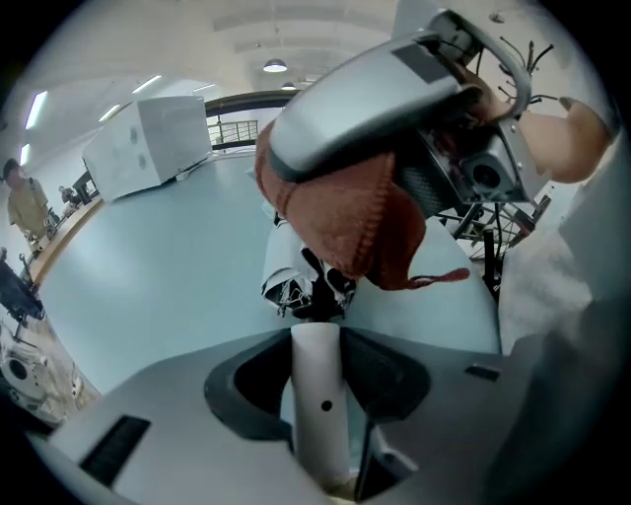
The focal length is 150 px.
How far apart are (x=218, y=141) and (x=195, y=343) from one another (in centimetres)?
555.2

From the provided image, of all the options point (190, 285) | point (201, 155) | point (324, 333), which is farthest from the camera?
point (201, 155)

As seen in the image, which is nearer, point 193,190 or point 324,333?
point 324,333

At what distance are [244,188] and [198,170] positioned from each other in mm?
307

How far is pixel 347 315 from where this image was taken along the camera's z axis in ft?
0.399

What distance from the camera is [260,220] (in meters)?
0.205

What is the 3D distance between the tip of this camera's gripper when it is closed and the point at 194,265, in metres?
0.155

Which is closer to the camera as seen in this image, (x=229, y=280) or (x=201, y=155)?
(x=229, y=280)

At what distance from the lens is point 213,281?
0.439 ft

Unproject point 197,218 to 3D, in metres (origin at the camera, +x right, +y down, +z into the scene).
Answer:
(-0.191, -0.059, 0.204)

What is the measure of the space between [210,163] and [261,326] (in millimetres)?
620

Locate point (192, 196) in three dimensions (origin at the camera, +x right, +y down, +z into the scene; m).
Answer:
(-0.262, -0.124, 0.256)

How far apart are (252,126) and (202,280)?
6584mm

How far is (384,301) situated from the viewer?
0.432ft

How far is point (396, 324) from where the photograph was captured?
0.116 metres

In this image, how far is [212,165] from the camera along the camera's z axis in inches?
16.37

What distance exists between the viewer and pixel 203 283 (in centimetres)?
13.1

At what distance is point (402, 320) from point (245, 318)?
0.139m

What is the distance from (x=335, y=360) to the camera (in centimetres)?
6.4

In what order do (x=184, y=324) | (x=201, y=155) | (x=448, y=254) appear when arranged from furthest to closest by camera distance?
(x=201, y=155) → (x=448, y=254) → (x=184, y=324)

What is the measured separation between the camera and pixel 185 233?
0.180 metres

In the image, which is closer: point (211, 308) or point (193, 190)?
point (211, 308)

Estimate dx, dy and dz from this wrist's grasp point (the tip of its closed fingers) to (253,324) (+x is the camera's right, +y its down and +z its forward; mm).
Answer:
(-58, 4, 1)

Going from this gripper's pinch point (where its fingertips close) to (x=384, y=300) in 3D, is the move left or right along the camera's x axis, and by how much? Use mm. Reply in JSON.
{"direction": "right", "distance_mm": 59}

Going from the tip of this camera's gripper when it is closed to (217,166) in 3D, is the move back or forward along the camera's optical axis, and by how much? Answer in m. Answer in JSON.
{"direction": "forward", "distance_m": 0.296}

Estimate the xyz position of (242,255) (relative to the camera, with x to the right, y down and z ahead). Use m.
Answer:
(-0.082, 0.002, 0.159)

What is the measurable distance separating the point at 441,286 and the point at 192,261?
297 mm
